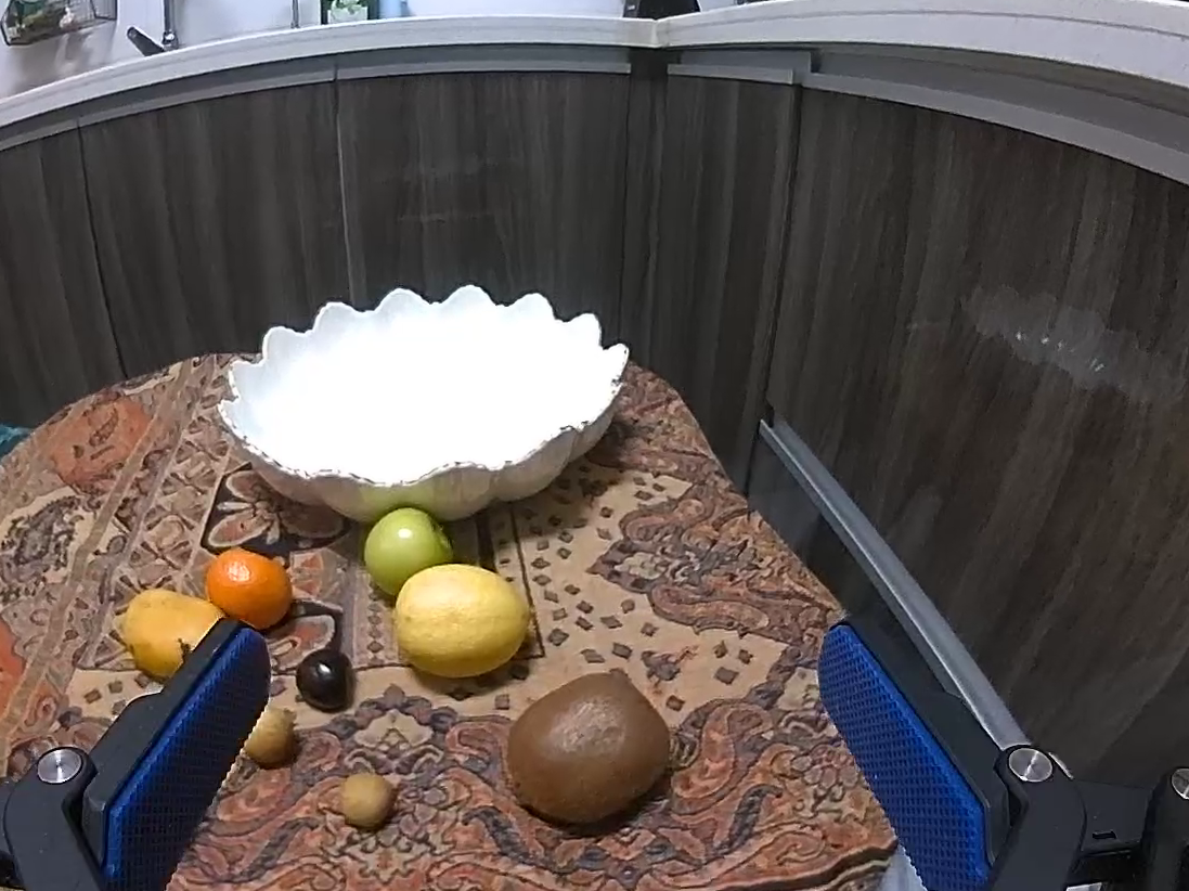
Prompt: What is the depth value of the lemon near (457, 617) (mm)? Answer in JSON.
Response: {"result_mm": 283}

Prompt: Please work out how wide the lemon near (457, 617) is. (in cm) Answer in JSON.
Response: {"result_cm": 6}

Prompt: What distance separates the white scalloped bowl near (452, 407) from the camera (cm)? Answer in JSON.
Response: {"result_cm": 53}

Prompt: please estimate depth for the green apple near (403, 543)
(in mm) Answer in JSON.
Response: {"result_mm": 336}

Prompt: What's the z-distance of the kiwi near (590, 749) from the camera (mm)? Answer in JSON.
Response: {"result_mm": 225}

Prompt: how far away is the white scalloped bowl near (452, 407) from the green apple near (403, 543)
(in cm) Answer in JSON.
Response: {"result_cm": 21}

